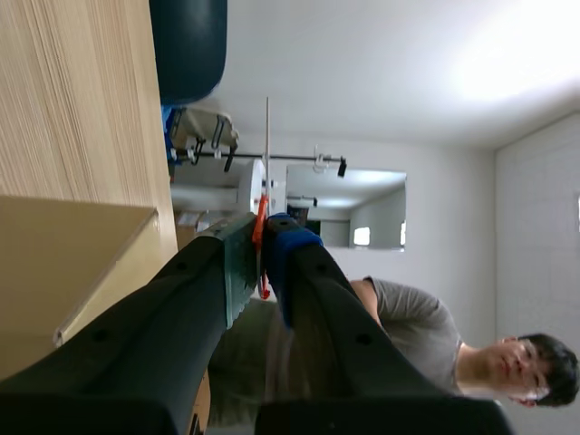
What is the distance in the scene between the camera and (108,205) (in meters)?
0.198

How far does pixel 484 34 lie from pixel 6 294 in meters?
1.590

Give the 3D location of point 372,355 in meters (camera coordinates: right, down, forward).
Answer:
(0.014, 0.025, 0.063)

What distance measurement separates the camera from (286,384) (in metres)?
0.978

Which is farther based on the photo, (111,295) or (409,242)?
(409,242)

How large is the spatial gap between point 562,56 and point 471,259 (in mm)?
1386

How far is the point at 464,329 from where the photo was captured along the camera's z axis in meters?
2.374

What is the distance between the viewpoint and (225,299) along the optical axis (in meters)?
0.104

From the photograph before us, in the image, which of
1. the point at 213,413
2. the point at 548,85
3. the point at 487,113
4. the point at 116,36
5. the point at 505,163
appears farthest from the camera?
the point at 505,163

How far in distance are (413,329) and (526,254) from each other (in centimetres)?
157.1

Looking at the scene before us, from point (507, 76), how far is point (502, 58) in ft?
0.520

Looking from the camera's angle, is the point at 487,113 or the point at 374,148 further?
the point at 374,148

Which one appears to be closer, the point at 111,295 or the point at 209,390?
the point at 111,295

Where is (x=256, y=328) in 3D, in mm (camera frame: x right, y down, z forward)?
(-121, 347, 1083)

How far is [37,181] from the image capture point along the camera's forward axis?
0.833ft

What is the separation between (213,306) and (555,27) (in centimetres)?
164.4

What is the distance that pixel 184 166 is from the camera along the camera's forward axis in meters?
2.382

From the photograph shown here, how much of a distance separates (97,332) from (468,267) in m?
2.662

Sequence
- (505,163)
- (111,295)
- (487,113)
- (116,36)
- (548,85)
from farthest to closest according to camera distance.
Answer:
1. (505,163)
2. (487,113)
3. (548,85)
4. (116,36)
5. (111,295)

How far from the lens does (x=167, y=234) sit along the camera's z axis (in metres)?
0.529

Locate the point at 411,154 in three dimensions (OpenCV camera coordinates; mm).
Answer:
(811, -424, 2467)

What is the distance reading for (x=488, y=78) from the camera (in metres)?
1.587

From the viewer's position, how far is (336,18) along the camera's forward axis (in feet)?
4.193
